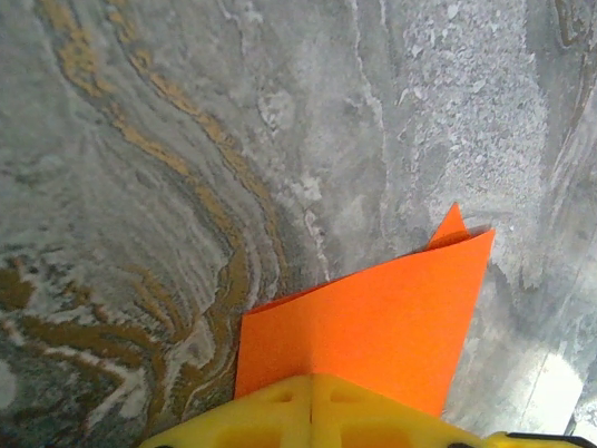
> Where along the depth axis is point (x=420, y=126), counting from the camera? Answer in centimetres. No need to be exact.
roughly 9 centimetres
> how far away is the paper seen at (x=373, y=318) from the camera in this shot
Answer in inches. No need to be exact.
roughly 4 inches
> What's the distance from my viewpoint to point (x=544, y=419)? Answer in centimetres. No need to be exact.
roughly 36 centimetres
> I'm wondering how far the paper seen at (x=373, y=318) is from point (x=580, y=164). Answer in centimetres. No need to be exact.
roughly 15 centimetres
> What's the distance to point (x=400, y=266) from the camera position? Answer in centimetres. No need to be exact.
roughly 10 centimetres
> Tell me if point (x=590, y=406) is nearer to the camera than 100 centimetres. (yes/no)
yes
